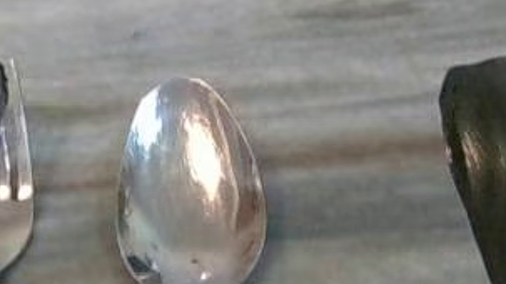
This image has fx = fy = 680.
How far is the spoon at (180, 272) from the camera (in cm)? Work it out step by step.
Real size ≈ 3.0 cm
Edges: (129, 272), (251, 272)
Size in the image = 251 - 129 = 122 px
Distance from the camera = focal length × real size / size in the image = 680 × 3.0 / 122 = 16.7 cm
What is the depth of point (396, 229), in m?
0.172
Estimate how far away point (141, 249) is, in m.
0.171
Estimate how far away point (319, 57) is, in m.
0.233
